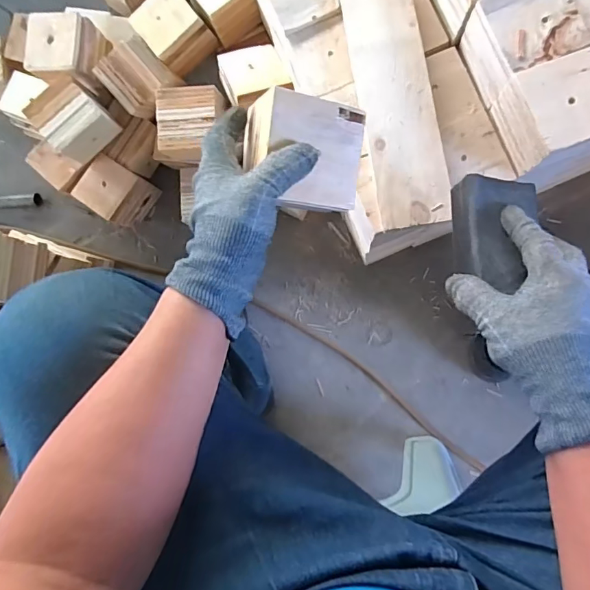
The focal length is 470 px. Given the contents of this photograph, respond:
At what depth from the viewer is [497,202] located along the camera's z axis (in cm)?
39.8

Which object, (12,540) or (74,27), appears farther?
(74,27)

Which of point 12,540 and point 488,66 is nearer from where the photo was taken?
point 12,540

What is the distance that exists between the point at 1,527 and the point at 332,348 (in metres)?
0.584

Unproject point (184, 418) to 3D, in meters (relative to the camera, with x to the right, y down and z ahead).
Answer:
(-0.077, 0.086, 0.342)

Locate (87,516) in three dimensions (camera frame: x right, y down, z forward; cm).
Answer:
(-12.3, 13.1, 30.0)

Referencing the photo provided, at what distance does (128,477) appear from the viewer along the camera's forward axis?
316 mm

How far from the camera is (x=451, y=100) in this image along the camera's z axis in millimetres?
538

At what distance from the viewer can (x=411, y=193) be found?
1.681 feet

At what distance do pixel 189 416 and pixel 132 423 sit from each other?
38mm

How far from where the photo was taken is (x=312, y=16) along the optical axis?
0.556m

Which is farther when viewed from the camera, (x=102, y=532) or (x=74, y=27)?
(x=74, y=27)

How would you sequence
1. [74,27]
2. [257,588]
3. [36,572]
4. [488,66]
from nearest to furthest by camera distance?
[36,572] → [257,588] → [488,66] → [74,27]

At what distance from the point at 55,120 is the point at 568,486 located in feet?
2.629

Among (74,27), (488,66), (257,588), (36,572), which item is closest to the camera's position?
(36,572)

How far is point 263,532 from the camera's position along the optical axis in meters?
0.378

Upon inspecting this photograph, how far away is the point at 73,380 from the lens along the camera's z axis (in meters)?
0.371

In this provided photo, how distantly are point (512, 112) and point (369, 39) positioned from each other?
7.61 inches

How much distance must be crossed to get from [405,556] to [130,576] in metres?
0.187

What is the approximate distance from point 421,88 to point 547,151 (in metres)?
0.163

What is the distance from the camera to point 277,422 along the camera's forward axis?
83.1 cm

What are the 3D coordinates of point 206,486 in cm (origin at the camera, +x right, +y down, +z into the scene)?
(-6.7, 14.6, 37.9)

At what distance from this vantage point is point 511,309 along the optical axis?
34.5 centimetres
